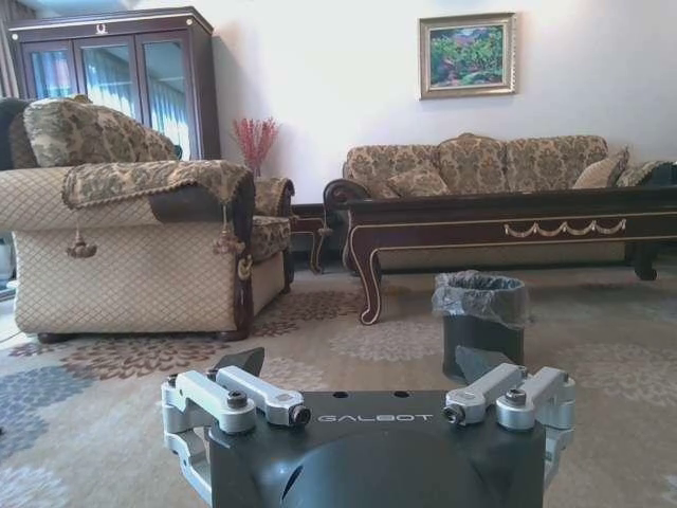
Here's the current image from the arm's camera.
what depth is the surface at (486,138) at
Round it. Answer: roughly 3.35 m
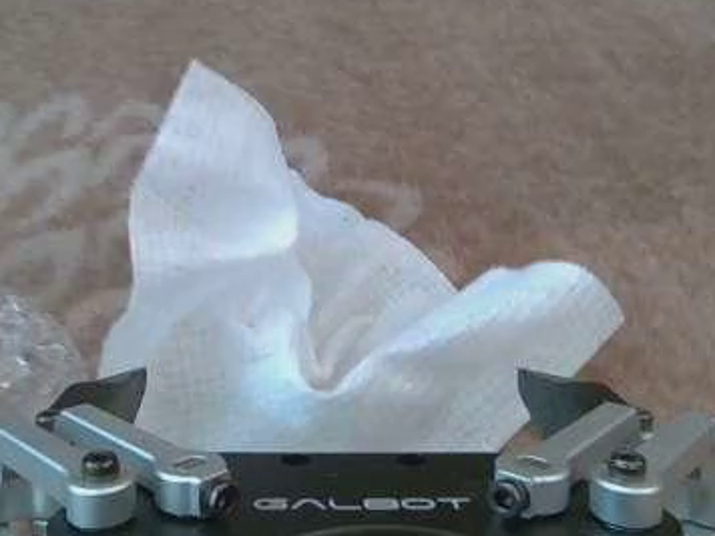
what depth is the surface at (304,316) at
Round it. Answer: roughly 0.23 m
